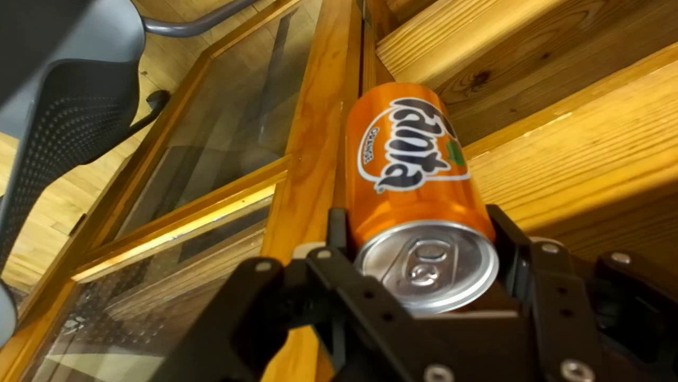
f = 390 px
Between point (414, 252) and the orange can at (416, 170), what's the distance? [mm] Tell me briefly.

The distance is about 32 mm.

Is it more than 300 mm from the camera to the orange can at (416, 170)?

No

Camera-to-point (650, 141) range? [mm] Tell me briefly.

303 mm from the camera.

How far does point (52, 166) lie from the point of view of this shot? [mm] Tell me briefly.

I'd estimate 463 mm.

